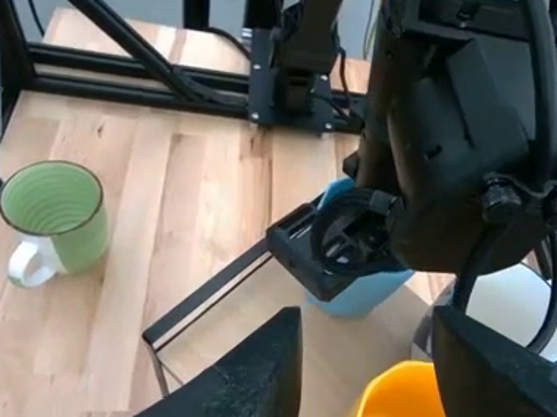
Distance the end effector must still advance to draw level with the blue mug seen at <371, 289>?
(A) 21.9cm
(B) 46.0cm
(A)
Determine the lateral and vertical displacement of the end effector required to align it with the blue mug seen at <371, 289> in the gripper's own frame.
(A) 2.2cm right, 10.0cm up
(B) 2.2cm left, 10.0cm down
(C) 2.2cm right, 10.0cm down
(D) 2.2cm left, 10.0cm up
(C)
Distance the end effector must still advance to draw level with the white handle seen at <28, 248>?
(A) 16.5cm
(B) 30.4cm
(B)
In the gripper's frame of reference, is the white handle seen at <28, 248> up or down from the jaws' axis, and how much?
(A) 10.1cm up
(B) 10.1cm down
(B)
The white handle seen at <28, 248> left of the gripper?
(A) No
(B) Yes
(B)
